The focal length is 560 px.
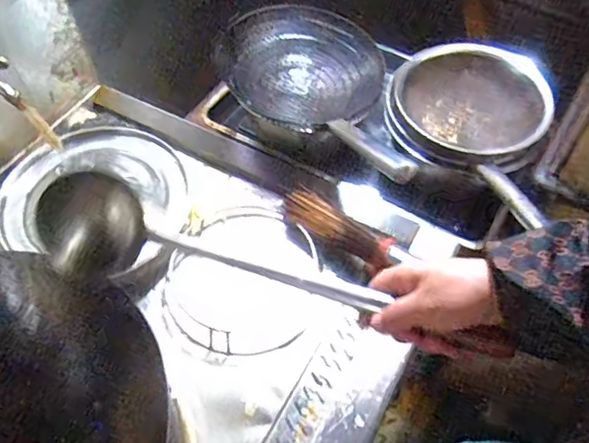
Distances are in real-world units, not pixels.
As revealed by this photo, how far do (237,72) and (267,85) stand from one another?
0.061 m

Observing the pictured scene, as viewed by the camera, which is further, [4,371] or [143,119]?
[143,119]

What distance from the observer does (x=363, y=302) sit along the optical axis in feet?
1.698

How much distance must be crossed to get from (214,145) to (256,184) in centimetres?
11.2

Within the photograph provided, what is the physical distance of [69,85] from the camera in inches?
41.23

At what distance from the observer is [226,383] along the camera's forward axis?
81.1 centimetres

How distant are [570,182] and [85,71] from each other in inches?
34.74

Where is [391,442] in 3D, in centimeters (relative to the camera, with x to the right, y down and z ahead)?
(25.6, 58.5, 147.5)

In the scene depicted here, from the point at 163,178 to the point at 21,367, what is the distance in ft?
1.325

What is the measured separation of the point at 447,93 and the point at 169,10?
0.831 meters

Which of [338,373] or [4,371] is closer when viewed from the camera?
[4,371]

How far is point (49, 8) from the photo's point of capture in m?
0.963

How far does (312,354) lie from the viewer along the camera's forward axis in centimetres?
84.1

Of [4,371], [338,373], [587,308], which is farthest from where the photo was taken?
[338,373]

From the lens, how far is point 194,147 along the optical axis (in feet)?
3.498

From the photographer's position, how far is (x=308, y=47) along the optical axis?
43.90 inches

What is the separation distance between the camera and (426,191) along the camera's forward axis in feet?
3.403

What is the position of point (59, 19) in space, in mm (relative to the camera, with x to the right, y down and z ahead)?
(-415, -357, 986)

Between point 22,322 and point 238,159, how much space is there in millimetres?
467

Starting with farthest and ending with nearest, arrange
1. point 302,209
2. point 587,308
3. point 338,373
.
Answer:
1. point 302,209
2. point 338,373
3. point 587,308

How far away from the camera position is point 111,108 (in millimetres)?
1128

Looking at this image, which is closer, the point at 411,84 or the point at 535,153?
the point at 535,153

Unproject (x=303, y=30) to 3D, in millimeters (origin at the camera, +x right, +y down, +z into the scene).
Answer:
(18, -384, 1120)
